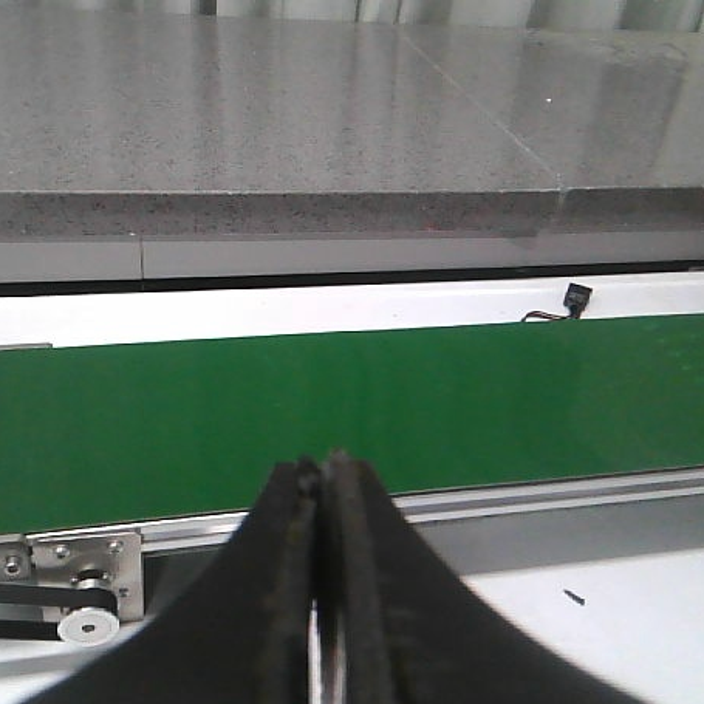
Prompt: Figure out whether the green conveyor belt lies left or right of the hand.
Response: left

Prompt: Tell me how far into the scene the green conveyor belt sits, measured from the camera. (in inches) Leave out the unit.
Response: 16.1

